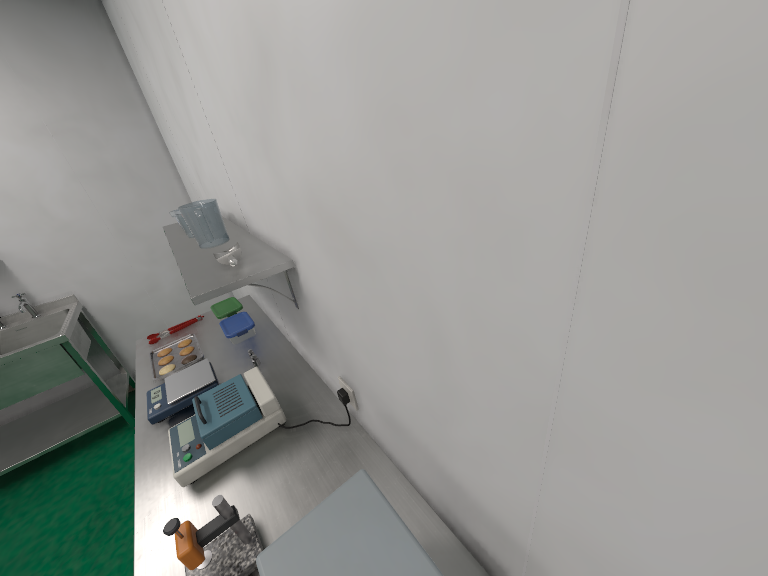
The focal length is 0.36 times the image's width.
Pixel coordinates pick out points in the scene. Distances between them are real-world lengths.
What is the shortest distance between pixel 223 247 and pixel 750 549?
119.6 centimetres

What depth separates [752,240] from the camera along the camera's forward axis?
0.512 feet

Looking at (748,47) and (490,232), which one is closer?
(748,47)

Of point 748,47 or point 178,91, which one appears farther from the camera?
point 178,91

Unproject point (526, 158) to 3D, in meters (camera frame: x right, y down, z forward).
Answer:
(0.109, -0.099, 0.230)

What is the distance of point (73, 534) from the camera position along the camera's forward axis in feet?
5.526

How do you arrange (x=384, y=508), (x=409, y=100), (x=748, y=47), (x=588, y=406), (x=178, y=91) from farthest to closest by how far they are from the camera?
(x=178, y=91) → (x=384, y=508) → (x=409, y=100) → (x=588, y=406) → (x=748, y=47)

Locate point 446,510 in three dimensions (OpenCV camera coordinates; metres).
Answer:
(0.139, 0.494, 0.670)

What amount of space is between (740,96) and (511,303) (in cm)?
19.2

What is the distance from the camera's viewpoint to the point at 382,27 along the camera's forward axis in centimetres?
28.7

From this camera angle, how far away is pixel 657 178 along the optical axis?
0.176 m

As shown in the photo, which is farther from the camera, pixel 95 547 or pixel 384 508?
pixel 95 547

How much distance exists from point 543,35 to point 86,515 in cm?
284.8

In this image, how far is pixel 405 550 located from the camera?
0.427 meters

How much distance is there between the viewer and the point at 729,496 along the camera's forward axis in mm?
212

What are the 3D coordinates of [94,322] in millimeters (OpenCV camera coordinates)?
(-2312, 275, 2408)

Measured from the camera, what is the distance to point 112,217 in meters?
2.284

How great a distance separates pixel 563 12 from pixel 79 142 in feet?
9.887

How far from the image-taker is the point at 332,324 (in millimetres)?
789

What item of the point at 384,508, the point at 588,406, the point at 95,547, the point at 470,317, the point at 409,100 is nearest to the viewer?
the point at 588,406

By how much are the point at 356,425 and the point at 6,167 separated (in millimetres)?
2769

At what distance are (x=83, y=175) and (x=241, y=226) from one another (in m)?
1.851

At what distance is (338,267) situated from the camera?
0.605 m
